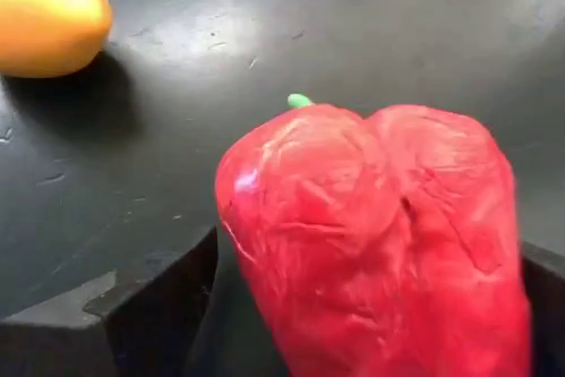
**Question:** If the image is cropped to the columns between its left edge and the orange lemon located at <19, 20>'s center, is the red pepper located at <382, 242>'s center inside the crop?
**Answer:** no

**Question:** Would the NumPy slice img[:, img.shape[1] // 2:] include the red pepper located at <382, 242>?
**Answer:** yes

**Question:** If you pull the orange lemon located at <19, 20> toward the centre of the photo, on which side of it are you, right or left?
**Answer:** right

